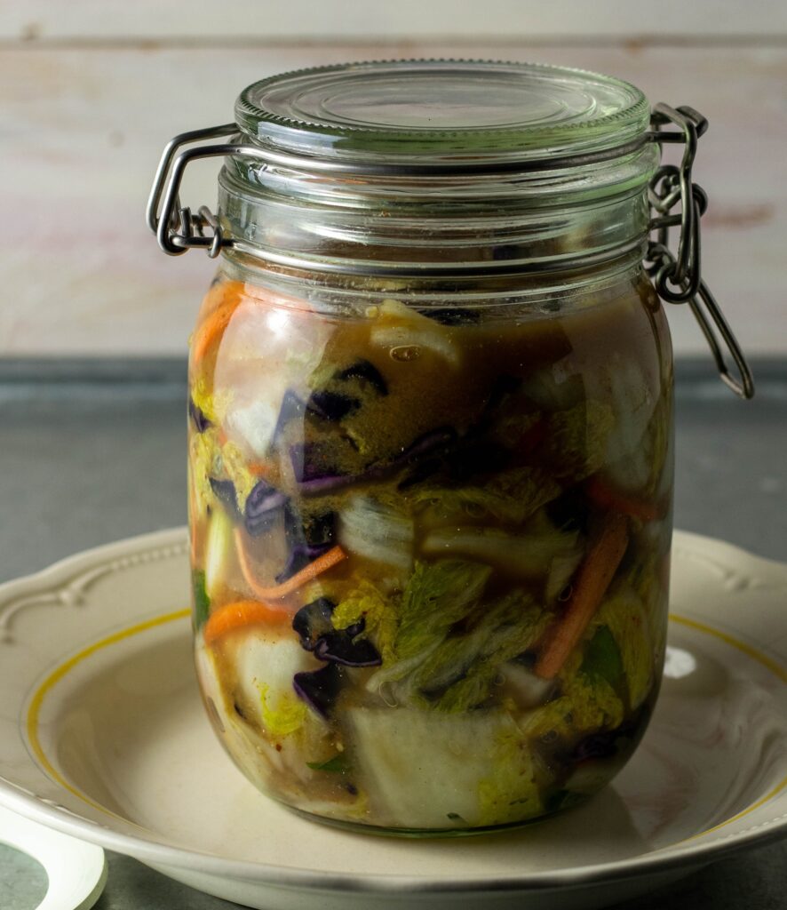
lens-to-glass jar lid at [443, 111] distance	49cm
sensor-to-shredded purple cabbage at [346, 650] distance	48cm
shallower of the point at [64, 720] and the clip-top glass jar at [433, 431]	The clip-top glass jar at [433, 431]
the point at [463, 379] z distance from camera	46cm
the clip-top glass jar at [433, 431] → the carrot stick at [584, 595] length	5cm
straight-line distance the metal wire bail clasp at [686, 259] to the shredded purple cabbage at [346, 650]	12cm
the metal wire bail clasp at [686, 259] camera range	49cm
